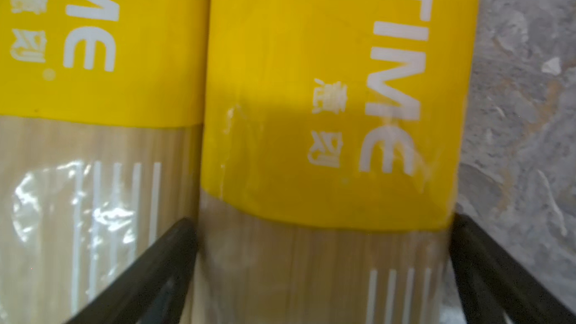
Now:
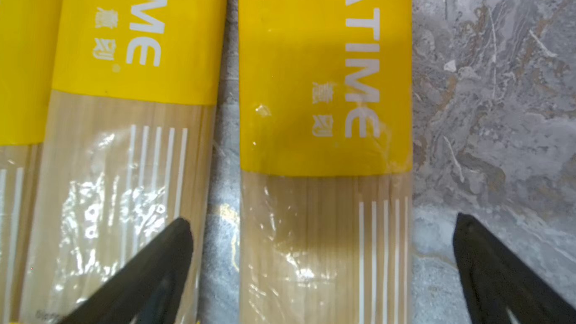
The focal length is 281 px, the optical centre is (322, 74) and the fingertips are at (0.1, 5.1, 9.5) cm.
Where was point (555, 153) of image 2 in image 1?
out of view
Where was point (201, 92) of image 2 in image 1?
[179, 108]
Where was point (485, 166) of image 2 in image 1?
out of view
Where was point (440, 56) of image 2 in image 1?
[537, 51]
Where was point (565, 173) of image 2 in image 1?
out of view
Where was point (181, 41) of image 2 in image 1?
[146, 32]
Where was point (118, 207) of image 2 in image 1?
[64, 286]
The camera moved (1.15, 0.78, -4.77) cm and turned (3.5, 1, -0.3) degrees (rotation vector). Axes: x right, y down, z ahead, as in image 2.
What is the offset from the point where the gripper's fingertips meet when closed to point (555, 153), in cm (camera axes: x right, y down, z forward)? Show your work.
Same point in image 1: out of view, so can't triangulate
Depth by eye: about 14.1 cm
Right of the camera: about 11.8 cm
Down from the camera: about 3.7 cm
Offset = (right, down, depth) - fingertips = (11.8, 3.7, 14.1) - (0.1, 5.1, 9.5) = (11.7, -1.4, 4.6) cm
Would the fingertips close on that exact spot? no
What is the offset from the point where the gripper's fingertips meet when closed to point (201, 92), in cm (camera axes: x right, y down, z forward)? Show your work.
Same point in image 1: (179, 108)
Lens distortion: small
Without the rotation = (179, 108) rotated by (-3.5, -1, 0.3) degrees = (171, 125)
Parallax in y = 125 - 92 = 33 px
Pixels from centre = 125 - 74 = 51 px
Depth = (focal length * move down - pixels from centre * move ahead) / parallax = (281 * 0.78 - 51 * (-4.77)) / 33 = (219.18 - (-243.27)) / 33 = 462.45 / 33 = 14.0 cm
Right of the camera = (x - centre x) * depth / focal length = (201 - 322) * 14.0 / 281 = -6.0 cm
Down from the camera = (y - centre y) * depth / focal length = (92 - 74) * 14.0 / 281 = 0.9 cm
Offset = (right, down, depth) - fingertips = (-6.0, 0.9, 14.0) - (0.1, 5.1, 9.5) = (-6.1, -4.2, 4.5) cm
Would the fingertips close on that exact spot? no
